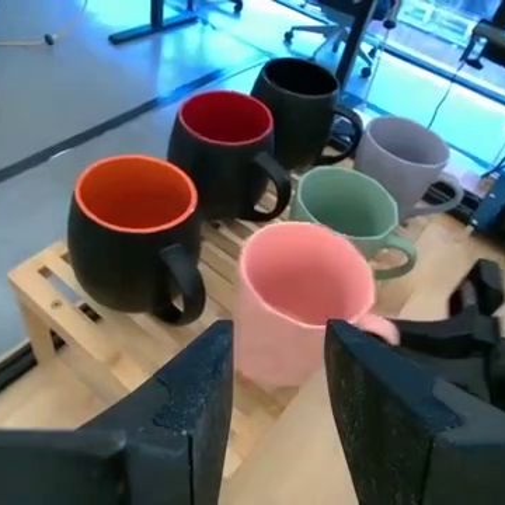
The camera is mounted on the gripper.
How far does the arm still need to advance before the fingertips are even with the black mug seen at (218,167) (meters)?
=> I'd say 0.312 m.
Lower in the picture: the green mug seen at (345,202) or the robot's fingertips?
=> In the picture, the robot's fingertips appear lower than the green mug seen at (345,202).
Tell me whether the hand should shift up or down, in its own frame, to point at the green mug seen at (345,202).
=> It's down.
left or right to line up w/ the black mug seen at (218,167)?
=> left
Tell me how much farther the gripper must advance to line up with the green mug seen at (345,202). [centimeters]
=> About 31.0 cm, forward only.
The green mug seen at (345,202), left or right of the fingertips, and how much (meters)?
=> About 0.089 m to the right, I think.
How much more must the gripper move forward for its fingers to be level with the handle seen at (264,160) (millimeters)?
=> Estimated 318 mm.
